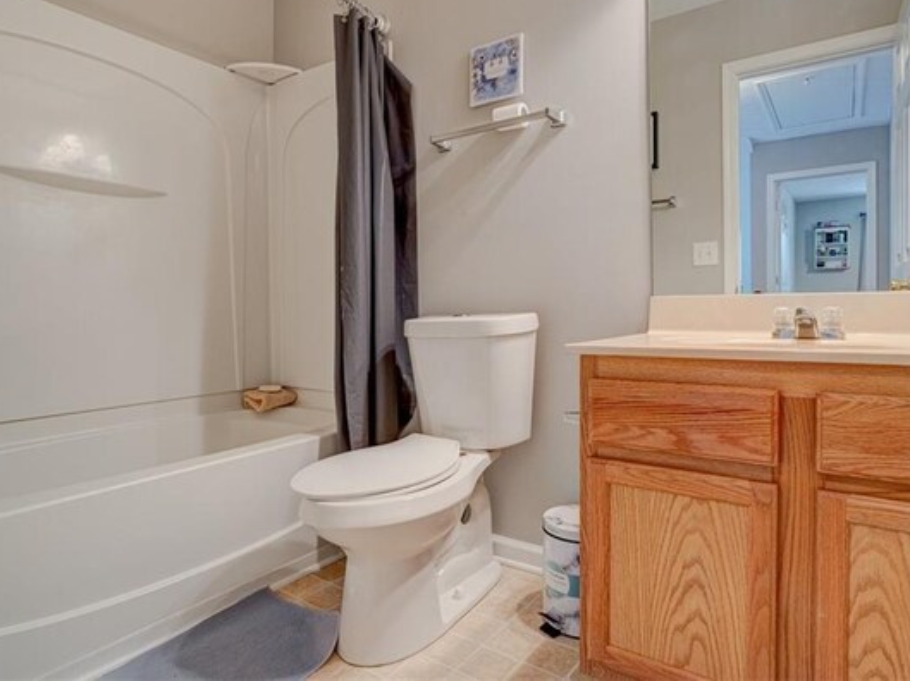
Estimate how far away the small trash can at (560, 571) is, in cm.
141.6
